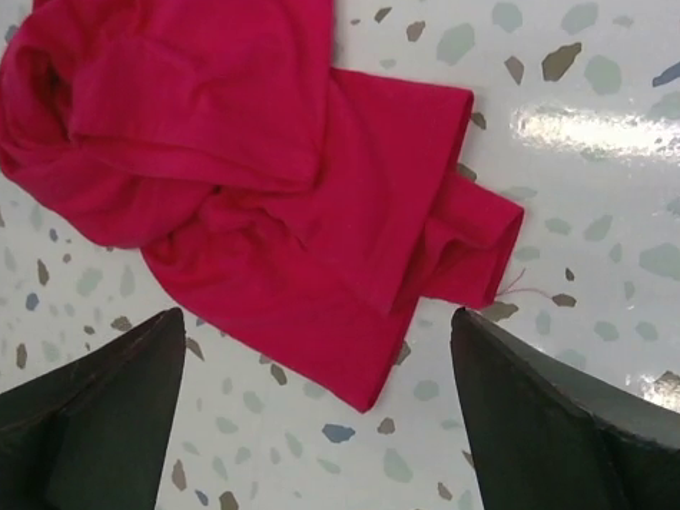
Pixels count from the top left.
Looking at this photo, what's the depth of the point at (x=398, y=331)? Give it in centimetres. roughly 29.8 centimetres
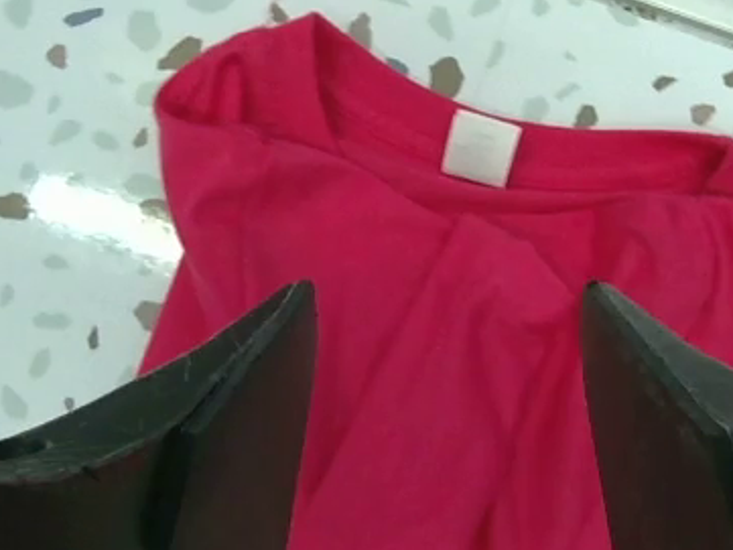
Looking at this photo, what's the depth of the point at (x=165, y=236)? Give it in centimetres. roughly 33.2 centimetres
